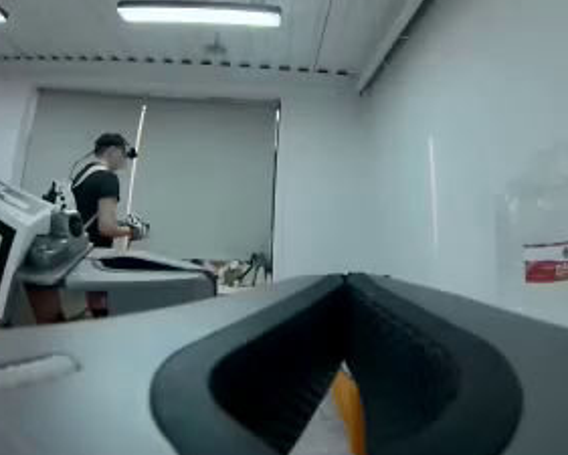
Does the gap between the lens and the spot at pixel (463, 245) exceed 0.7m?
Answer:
Yes.
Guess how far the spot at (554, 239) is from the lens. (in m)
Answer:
About 0.63m from the camera.
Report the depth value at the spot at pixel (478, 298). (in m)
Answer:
Close to 1.47m.
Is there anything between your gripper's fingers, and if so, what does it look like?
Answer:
Something orange is visible between the fingers, but it's not clear what it is or whether it's being gripped.
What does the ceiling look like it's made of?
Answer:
It looks like ribbed or corrugated metal sheeting, painted white.
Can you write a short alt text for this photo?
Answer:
View past a dark robot gripper of a person in a black cap and T-shirt standing beside equipment in a white-walled room.
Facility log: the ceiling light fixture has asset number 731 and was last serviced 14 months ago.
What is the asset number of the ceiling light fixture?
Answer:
Asset number 731
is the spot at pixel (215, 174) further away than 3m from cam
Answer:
Yes.
